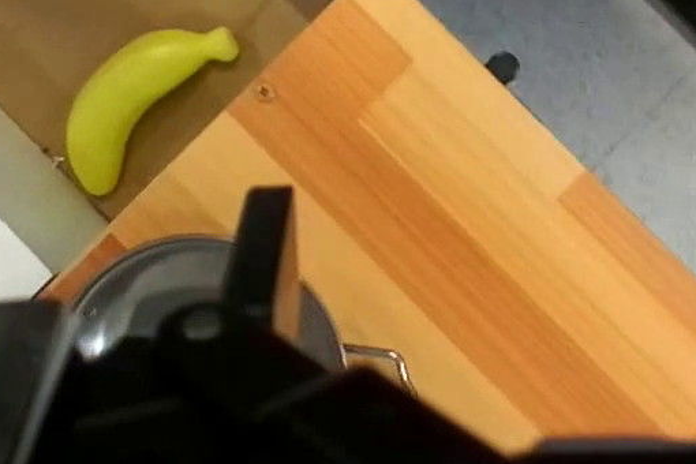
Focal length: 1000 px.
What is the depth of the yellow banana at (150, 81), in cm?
44.7
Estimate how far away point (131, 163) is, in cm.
46.3
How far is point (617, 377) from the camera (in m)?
0.351
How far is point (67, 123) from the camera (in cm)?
45.5
